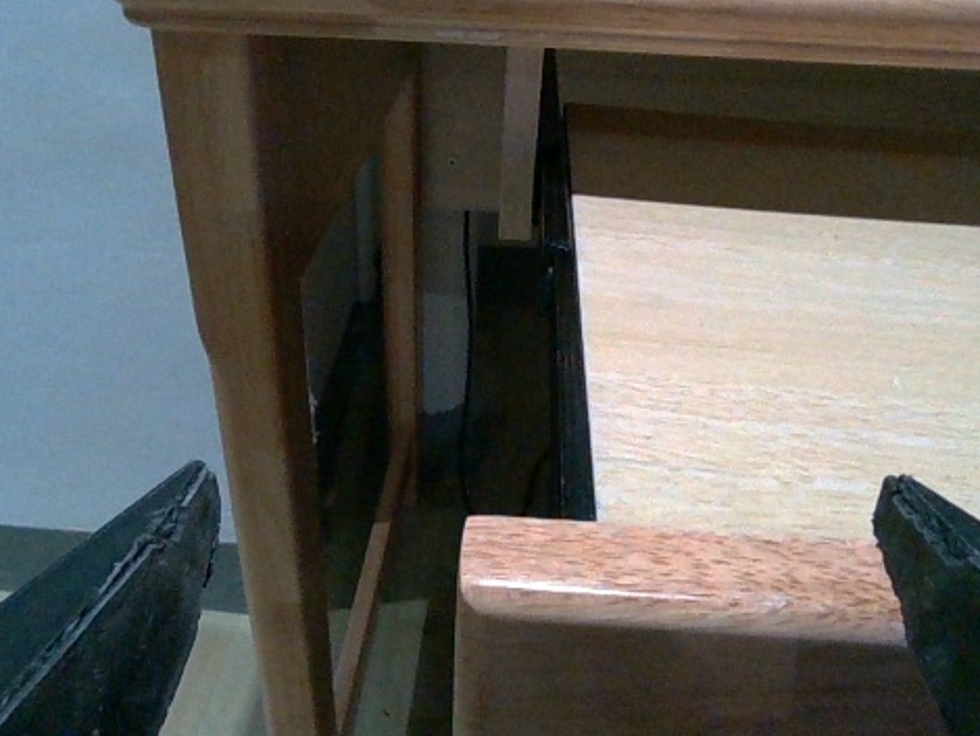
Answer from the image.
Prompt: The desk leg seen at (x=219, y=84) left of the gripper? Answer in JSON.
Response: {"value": true}

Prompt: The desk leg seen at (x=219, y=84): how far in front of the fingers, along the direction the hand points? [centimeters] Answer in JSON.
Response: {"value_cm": 24}

